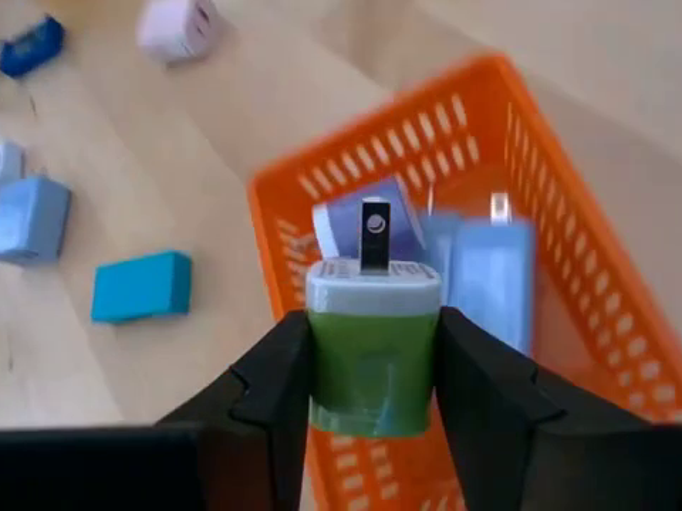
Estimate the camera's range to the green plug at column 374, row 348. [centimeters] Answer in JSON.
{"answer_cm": 9.2}
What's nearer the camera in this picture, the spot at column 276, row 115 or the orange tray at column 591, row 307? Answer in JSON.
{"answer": "orange tray at column 591, row 307"}
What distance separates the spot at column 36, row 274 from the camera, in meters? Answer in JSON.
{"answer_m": 0.328}
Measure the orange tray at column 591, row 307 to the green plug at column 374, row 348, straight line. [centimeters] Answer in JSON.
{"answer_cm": 10.5}
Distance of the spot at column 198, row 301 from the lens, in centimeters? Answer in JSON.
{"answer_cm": 26.1}
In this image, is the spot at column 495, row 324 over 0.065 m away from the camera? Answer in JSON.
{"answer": true}
